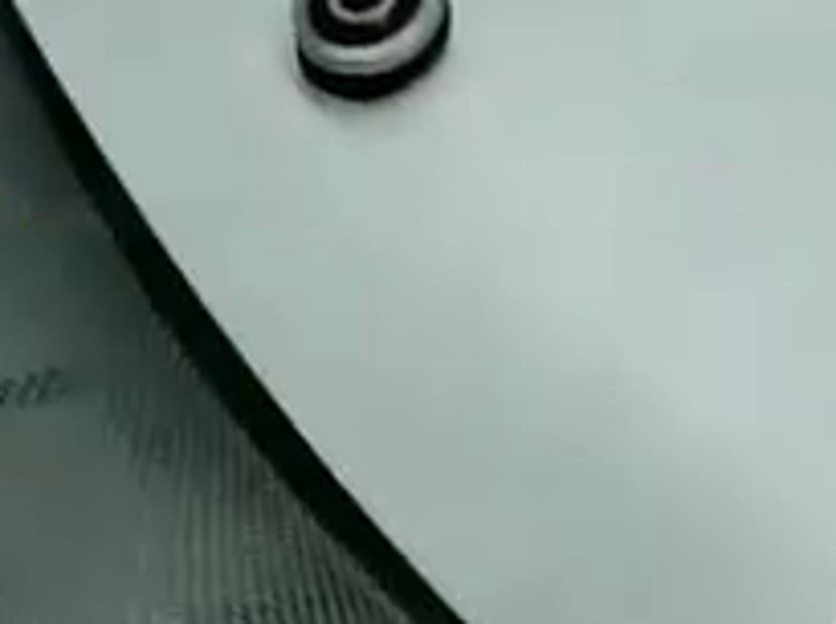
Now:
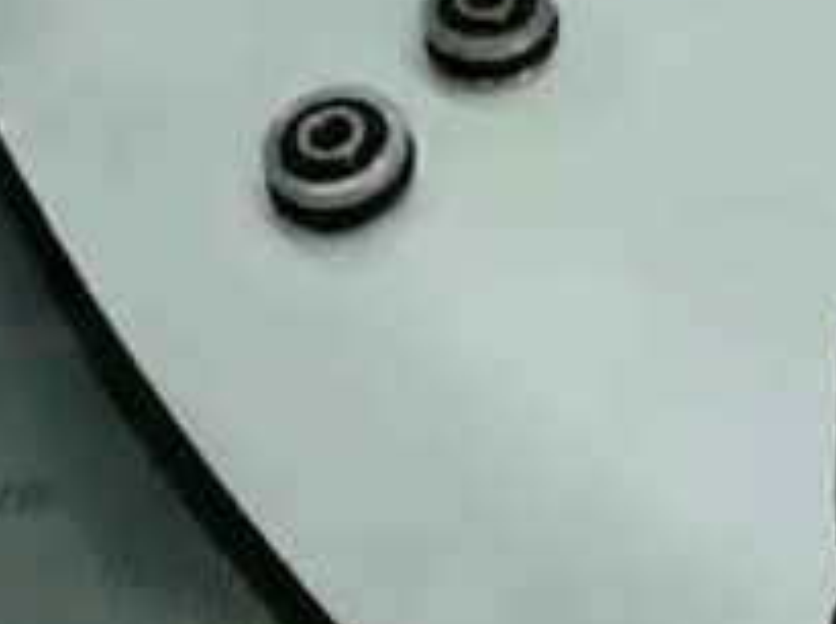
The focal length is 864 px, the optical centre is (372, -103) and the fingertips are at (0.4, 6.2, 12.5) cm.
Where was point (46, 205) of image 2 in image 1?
[70, 89]
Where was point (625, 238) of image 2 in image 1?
[667, 111]
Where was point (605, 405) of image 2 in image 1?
[645, 291]
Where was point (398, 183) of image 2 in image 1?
[432, 48]
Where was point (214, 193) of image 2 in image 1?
[241, 59]
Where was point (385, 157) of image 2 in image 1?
[419, 21]
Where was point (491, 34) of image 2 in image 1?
out of view
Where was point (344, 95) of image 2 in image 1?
out of view
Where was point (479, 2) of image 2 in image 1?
out of view
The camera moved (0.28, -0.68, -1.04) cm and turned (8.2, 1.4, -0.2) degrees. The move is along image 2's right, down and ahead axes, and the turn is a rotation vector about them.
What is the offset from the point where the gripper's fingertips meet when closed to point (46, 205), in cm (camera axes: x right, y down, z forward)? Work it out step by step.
Match in image 1: (70, 89)
Lens distortion: too large to triangulate
Depth by eye ≈ 25.2 cm
Right of the camera ≈ -10.5 cm
Down from the camera ≈ 9.9 cm
Offset = (right, down, depth) - fingertips = (-10.5, 9.9, 25.2) - (0.4, 6.2, 12.5) = (-10.9, 3.7, 12.7) cm
If I closed now, would that point be between the fingertips? no
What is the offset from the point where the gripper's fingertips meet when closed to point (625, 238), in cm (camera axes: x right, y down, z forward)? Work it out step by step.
Match in image 1: (667, 111)
Lens distortion: too large to triangulate
Depth by eye ≈ 20.9 cm
Right of the camera ≈ 6.7 cm
Down from the camera ≈ 9.0 cm
Offset = (right, down, depth) - fingertips = (6.7, 9.0, 20.9) - (0.4, 6.2, 12.5) = (6.3, 2.8, 8.4) cm
If I closed now, would that point be between the fingertips? no
